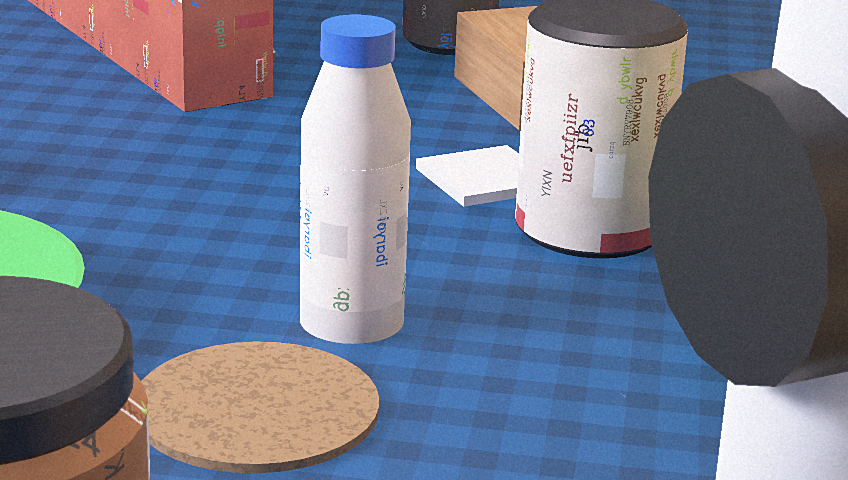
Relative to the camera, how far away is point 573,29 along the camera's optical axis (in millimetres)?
780

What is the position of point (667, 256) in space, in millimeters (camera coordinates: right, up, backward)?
(63, -4, -450)

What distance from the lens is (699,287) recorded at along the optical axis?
43.8 cm

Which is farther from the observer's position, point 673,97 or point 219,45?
point 219,45

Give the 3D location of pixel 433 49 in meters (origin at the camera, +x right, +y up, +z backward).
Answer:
(0.006, 0.119, -1.086)

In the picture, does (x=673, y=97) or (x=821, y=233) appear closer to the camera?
(x=821, y=233)

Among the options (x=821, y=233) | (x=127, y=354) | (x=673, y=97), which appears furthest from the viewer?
(x=673, y=97)

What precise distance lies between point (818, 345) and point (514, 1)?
0.828 meters

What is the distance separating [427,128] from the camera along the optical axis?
97.0 cm

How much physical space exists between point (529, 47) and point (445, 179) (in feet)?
0.358

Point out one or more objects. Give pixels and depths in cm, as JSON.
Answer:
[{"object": "tile", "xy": [474, 174], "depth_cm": 89.6}, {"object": "coaster", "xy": [258, 407], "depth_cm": 67.3}]

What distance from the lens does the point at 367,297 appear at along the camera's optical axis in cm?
72.5

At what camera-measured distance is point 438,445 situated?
660 mm

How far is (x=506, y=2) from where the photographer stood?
1200 mm

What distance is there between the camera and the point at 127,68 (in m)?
1.037

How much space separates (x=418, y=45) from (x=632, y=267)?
0.325 meters

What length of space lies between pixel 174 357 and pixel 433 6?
0.420 m

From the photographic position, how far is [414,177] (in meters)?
0.904
